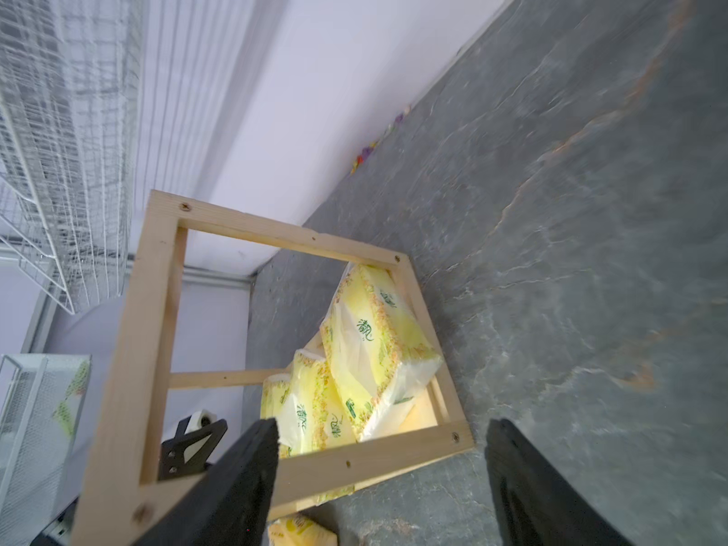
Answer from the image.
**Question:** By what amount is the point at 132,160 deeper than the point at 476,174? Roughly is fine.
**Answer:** 182 mm

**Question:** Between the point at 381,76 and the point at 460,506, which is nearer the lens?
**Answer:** The point at 460,506

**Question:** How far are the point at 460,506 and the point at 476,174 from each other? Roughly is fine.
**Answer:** 256 mm

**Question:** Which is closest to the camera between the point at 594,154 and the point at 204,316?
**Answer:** The point at 594,154

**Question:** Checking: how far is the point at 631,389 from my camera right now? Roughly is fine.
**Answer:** 164 mm

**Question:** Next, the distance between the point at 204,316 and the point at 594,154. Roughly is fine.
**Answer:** 843 mm

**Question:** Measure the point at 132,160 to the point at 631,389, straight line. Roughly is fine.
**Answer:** 598 mm

